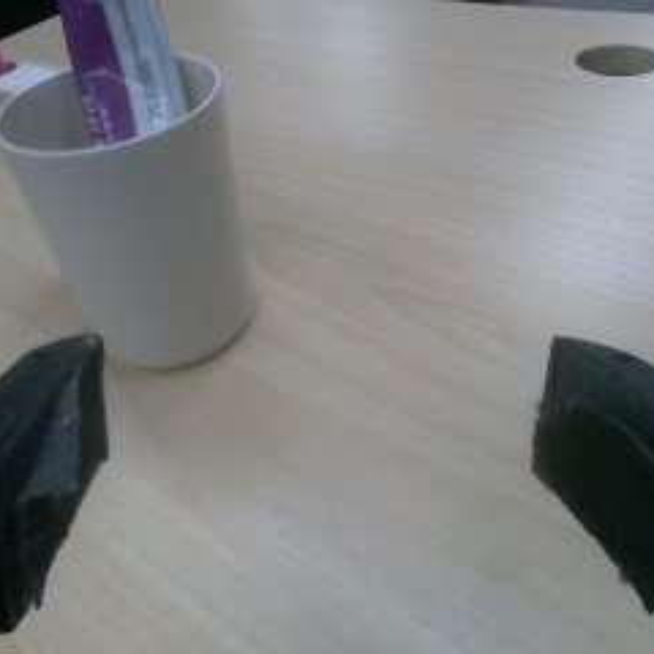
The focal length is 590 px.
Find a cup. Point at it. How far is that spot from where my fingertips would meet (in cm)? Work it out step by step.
Where the fingertips would meet: pixel (312, 361), depth ≈ 11.2 cm
Cup: pixel (132, 200), depth ≈ 18.2 cm
Forward = object depth - fingertip depth = 18.2 - 11.2 = 7.0 cm
Right of the fingertips ≈ -5.0 cm
Down from the fingertips ≈ -4.5 cm
Straight-line distance = sqrt(forward^2 + right^2 + down^2) = sqrt(7.0^2 + (-5.0)^2 + (-4.5)^2) = 9.7 cm
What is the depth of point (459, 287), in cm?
24.8
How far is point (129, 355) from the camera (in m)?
0.236
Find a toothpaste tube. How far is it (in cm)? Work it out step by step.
Position in the image: (123, 66)
Opposite edges: (73, 75), (171, 50)
Size in pixels = sqrt((171 - 73)^2 + (75 - 50)^2) = 101 px
Real size ≈ 3.6 cm
Distance = focal length * real size / size in pixels = 590 * 3.6 / 101 = 21.0 cm
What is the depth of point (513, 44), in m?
0.413
